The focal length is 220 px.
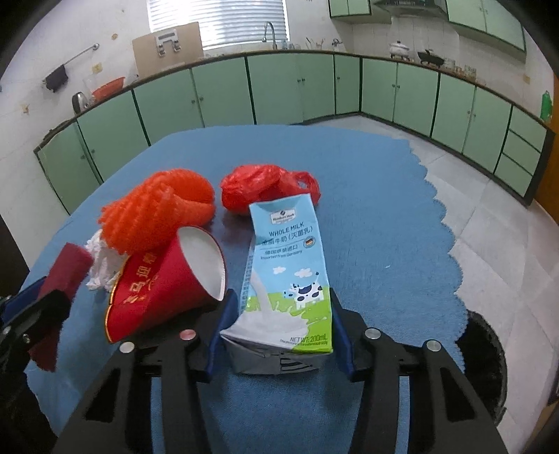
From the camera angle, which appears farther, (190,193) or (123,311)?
(190,193)

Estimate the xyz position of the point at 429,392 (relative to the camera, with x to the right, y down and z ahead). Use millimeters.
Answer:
(48, 49, 42)

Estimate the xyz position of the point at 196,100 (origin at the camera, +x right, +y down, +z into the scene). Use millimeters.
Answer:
(-602, -988, 1228)

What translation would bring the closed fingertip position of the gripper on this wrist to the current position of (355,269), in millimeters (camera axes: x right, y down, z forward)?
(51, -15, 13)

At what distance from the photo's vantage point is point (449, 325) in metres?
0.10

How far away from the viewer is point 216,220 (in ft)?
0.64

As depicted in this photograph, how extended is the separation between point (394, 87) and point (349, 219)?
2263mm

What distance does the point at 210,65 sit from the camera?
110.0 cm

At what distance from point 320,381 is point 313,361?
0.073ft

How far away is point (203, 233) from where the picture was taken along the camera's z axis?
0.14 m

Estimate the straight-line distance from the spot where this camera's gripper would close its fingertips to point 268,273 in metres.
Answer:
0.02

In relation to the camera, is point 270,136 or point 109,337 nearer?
point 109,337

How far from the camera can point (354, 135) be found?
1.013ft

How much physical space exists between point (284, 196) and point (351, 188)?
82mm

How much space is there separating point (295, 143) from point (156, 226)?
253 millimetres

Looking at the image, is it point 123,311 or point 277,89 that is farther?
point 277,89

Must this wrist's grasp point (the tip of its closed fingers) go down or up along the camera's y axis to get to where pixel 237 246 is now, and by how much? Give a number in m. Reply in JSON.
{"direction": "up", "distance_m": 0.030}

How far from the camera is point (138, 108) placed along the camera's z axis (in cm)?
102.1

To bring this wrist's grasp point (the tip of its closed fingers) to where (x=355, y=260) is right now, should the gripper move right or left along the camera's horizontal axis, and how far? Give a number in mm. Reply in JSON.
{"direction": "right", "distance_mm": 53}

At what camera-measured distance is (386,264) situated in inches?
5.55

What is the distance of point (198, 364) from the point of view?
62 millimetres

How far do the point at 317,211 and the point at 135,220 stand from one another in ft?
0.47

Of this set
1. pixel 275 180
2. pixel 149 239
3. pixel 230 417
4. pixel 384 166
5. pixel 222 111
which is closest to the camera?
pixel 230 417

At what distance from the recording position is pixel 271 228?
150mm

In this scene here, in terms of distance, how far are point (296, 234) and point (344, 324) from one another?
73 mm

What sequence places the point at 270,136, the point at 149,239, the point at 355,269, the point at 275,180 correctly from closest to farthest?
1. the point at 149,239
2. the point at 355,269
3. the point at 275,180
4. the point at 270,136

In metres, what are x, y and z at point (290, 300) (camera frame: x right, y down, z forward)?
(0.005, 0.034, 0.112)
